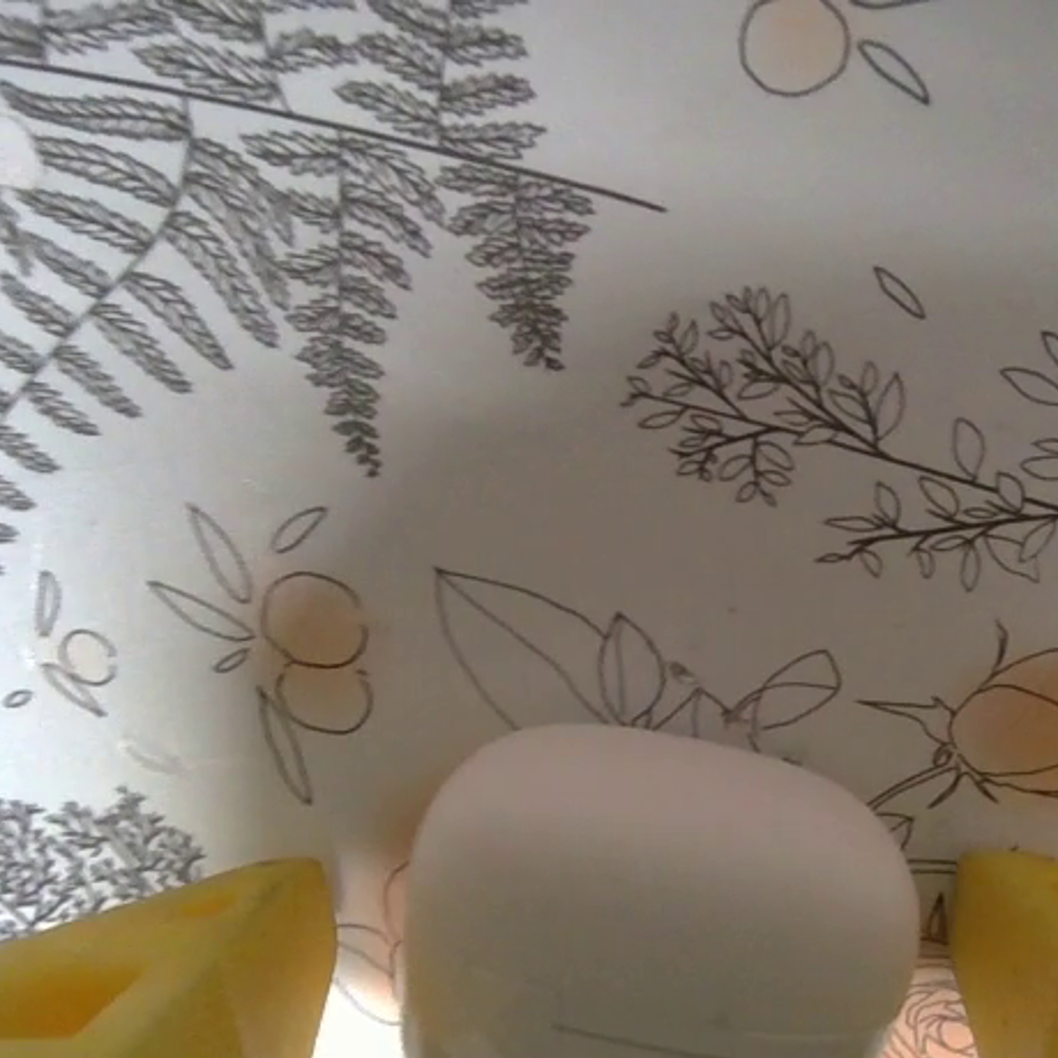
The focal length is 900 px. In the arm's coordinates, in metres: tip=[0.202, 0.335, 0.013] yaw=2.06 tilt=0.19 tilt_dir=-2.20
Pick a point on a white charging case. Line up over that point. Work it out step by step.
White charging case: pixel (653, 920)
Going straight down, the gripper lands at: (642, 895)
Offset right in the picture: about 0.003 m
Offset up in the picture: about 0.011 m (measured in the arm's xy plane; from this camera angle, the point appears below the landing spot)
Picture right, in the arm's axes = (cos(yaw), sin(yaw)) = (cos(2.06), sin(2.06)) = (-0.470, 0.883)
Picture up, in the arm's axes = (-sin(yaw), cos(yaw)) = (-0.883, -0.470)
Move = offset right * picture right + offset up * picture up = 0.003 * (-0.470, 0.883) + 0.011 * (-0.883, -0.470) = (-0.011, -0.003) m
Target = tip + move = (0.202, 0.335) + (-0.011, -0.003) = (0.191, 0.332) m
Length of the move = sqrt((-0.011)^2 + (-0.003)^2) = 0.011 m
Lined up already (within 0.02 m)? 0.011 < 0.02, so yes
